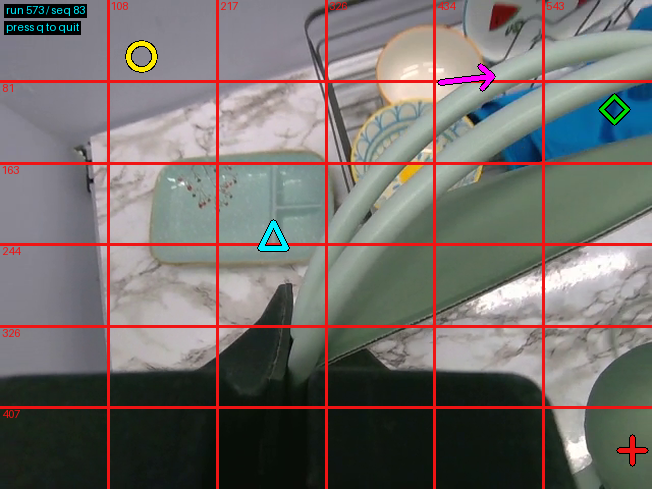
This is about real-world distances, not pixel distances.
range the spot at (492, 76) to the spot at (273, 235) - 39 cm
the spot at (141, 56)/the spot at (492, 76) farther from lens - The spot at (141, 56)
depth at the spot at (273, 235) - 46 cm
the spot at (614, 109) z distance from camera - 37 cm
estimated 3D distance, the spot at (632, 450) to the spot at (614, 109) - 34 cm
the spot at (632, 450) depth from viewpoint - 15 cm
